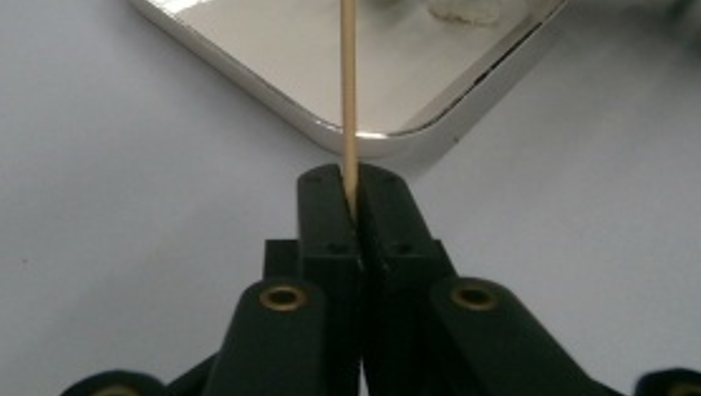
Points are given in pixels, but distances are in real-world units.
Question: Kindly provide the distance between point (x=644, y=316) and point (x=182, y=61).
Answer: 172 mm

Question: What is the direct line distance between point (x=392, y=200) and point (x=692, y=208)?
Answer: 152 mm

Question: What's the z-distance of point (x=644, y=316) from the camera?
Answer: 169 mm

